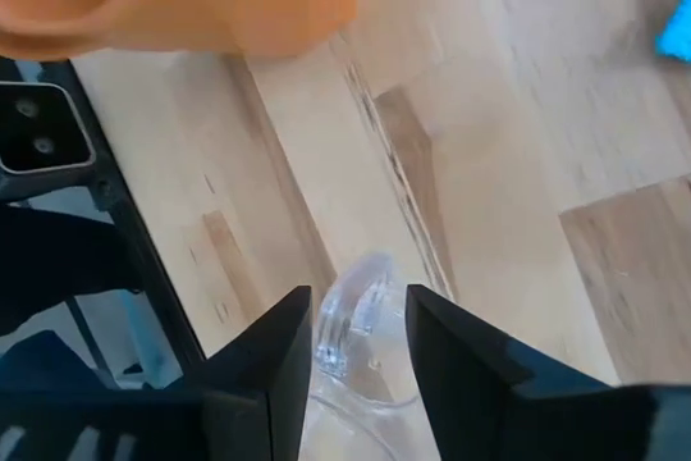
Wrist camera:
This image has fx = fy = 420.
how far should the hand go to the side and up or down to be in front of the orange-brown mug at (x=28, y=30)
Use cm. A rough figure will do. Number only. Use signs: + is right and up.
-7, 6
